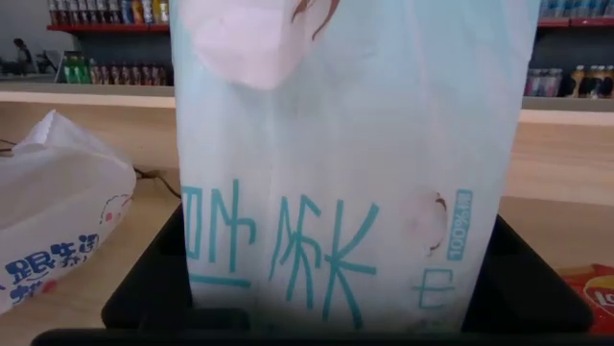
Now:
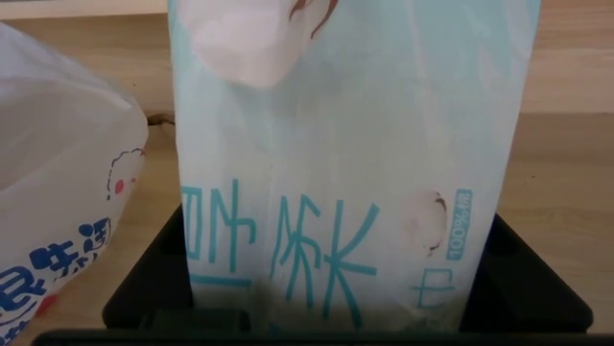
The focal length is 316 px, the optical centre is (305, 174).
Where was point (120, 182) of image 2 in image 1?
[109, 214]
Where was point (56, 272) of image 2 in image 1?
[61, 257]
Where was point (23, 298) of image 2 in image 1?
[43, 267]
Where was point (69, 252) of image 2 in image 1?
[71, 248]
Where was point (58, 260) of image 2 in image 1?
[64, 251]
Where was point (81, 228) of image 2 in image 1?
[80, 236]
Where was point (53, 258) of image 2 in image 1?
[62, 249]
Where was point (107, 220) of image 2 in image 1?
[96, 235]
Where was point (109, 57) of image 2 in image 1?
[127, 130]
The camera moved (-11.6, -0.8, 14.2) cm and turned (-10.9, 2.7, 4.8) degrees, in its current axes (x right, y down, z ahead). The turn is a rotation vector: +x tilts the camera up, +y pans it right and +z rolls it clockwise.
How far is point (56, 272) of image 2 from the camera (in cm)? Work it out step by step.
Match in image 1: (61, 257)
Lens distortion: small
Corrected for the turn = (61, 257) rotated by (10.9, -2.7, -4.8) degrees = (52, 218)
Disparity in y = 218 − 272 = -54 px
Pixels from centre = 218 − 174 = 44 px
Depth = (focal length × move down − pixels from centre × move ahead) / disparity = (316 × (-0.8) − 44 × 14.2) / (-54) = (-252.8 − 624.8) / (-54) = -877.6 / (-54) = 16.3 cm
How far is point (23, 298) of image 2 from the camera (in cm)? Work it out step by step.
Match in image 1: (43, 267)
Lens distortion: small
Corrected for the turn = (43, 267) rotated by (10.9, -2.7, -4.8) degrees = (36, 229)
Disparity in y = 229 − 298 = -69 px
Pixels from centre = 229 − 174 = 55 px
Depth = (focal length × move down − pixels from centre × move ahead) / disparity = (316 × (-0.8) − 55 × 14.2) / (-69) = (-252.8 − 781) / (-69) = -1033.8 / (-69) = 15.0 cm
